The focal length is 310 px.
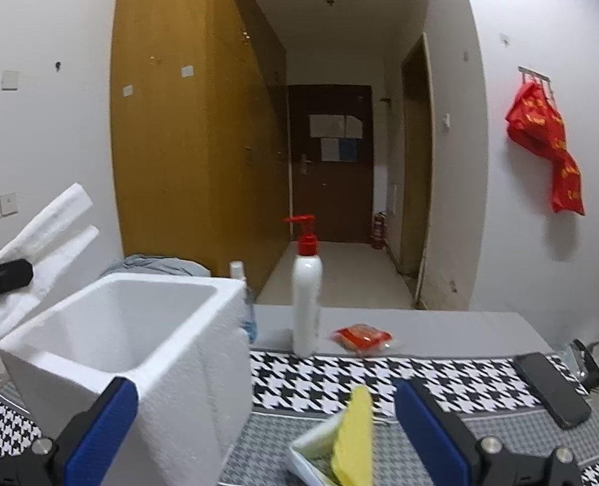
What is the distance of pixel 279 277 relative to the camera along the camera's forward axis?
2.841m

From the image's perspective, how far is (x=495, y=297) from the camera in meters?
1.278

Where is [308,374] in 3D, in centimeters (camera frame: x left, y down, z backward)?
(-1.5, 17.6, -39.1)

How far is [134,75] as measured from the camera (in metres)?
1.311

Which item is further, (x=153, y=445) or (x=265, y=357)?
(x=265, y=357)

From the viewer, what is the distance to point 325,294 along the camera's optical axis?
248.8 centimetres

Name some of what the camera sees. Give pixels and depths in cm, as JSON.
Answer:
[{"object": "yellow sponge", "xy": [353, 444], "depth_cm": 21.5}]

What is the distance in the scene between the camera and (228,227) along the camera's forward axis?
1.724 meters

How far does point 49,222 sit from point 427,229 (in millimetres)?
2221

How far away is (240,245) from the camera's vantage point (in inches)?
76.52

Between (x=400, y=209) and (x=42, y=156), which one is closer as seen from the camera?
(x=42, y=156)

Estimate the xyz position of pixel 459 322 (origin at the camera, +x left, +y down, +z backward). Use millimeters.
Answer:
(-311, 139, -522)

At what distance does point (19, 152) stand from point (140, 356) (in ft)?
3.851

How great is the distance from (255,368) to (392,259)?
3108mm

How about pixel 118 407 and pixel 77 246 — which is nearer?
pixel 118 407

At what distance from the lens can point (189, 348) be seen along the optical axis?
0.585ft

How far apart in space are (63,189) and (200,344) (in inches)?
54.67

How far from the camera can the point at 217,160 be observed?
4.984 feet
